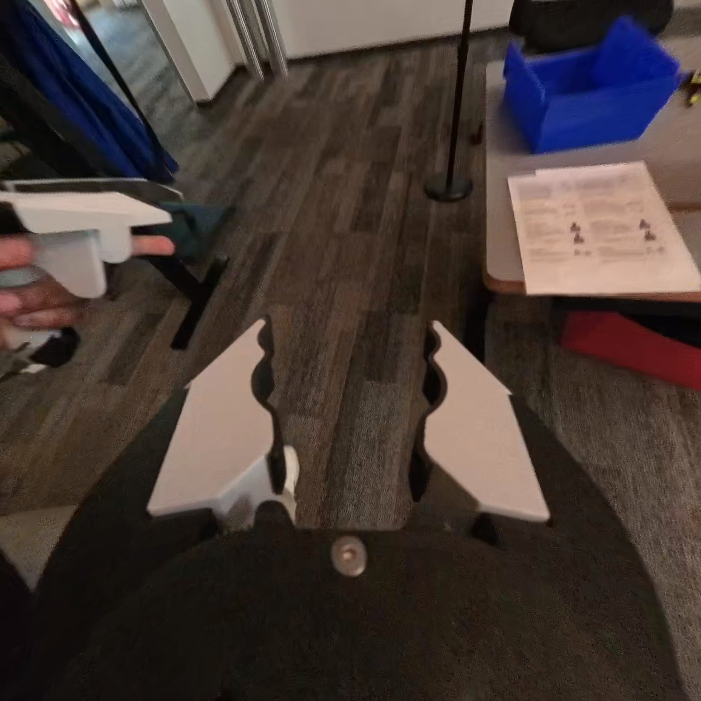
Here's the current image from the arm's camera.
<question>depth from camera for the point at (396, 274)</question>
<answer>142.7cm</answer>
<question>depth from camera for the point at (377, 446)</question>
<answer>108.1cm</answer>
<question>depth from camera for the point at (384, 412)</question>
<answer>113.1cm</answer>
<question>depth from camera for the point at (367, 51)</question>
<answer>265.9cm</answer>
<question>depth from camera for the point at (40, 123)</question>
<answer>79.7cm</answer>
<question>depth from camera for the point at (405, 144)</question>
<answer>189.8cm</answer>
